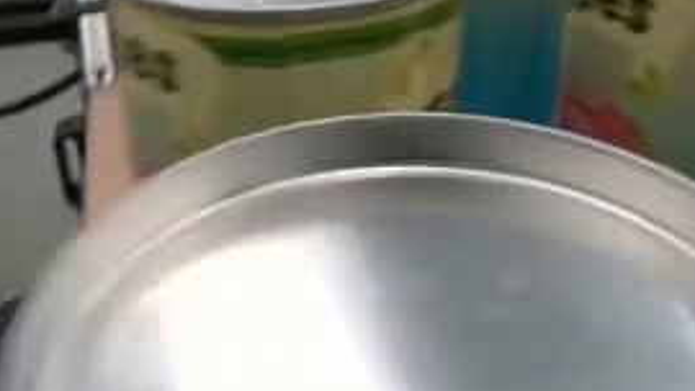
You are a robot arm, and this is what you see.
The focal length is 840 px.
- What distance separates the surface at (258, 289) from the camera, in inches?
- I'd say 3.5 in.
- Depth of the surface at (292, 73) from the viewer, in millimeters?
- Around 130 mm.
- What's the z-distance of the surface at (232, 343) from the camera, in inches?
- Around 3.3 in.
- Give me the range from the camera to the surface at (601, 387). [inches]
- Depth: 3.1 in.
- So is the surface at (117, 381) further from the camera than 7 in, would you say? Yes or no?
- no
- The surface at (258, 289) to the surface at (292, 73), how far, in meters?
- That's roughly 0.051 m.
